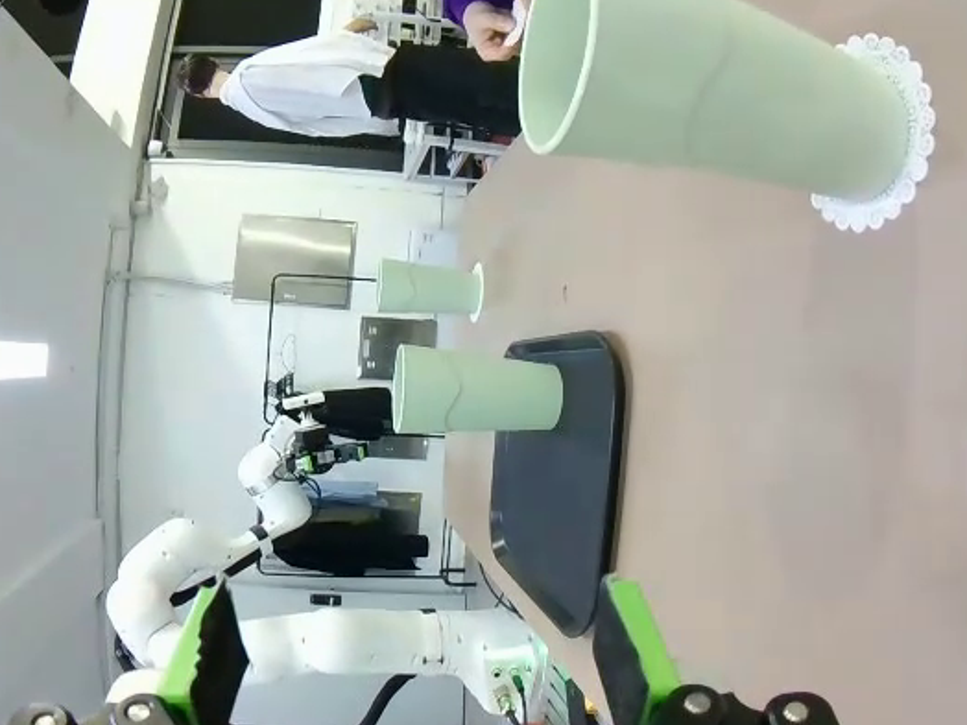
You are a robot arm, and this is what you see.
Hey, how wide's the cup at 447,392? A rough figure will do. about 7 cm
Given the round white lacy paper coaster at 853,216 and the cup at 447,392, return the one closer to the camera. the round white lacy paper coaster
Please give distance of the round white lacy paper coaster at 853,216 from the cup at 447,392. A rough figure will do. about 40 cm
